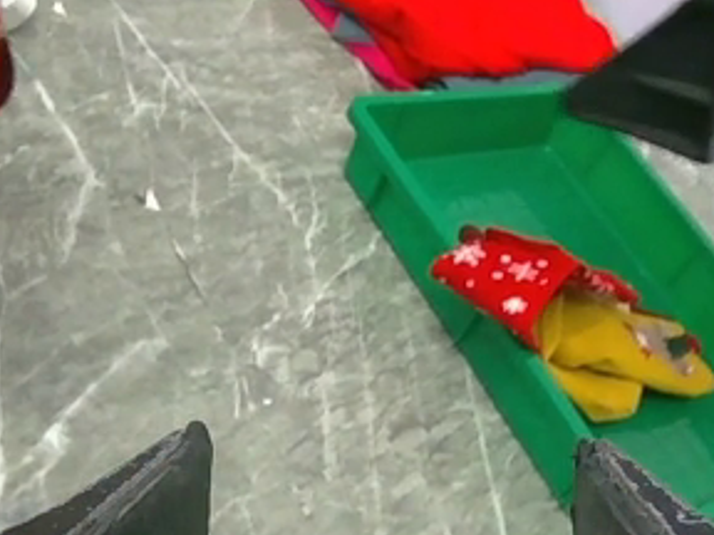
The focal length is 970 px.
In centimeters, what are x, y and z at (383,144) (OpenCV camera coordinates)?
(1.9, -8.3, 67.6)

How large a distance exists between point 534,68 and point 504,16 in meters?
0.06

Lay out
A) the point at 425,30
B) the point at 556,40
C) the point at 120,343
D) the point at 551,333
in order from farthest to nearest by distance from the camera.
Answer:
the point at 556,40, the point at 425,30, the point at 551,333, the point at 120,343

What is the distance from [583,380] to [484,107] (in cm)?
24.6

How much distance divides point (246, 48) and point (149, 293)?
0.28m

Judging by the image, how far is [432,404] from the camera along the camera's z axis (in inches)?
24.16

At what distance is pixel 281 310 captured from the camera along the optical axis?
0.62 meters

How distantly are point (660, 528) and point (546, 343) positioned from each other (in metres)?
0.54

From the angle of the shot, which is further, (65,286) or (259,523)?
(65,286)

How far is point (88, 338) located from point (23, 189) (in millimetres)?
116

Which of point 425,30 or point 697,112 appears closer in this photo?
point 697,112

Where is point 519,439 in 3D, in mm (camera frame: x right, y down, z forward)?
(105, 111, 613)

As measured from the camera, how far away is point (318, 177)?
2.366ft

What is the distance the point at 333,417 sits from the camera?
1.907ft

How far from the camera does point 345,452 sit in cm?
56.7

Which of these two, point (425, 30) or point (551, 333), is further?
point (425, 30)

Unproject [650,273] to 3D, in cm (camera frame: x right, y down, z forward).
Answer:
(24.0, 0.5, 77.7)

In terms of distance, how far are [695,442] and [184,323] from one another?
1.206 ft

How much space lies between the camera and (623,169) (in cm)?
79.3

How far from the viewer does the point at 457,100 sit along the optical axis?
29.38 inches

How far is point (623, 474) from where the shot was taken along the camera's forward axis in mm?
121

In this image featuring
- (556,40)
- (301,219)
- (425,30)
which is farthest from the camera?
(556,40)

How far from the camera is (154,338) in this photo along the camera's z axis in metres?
0.57
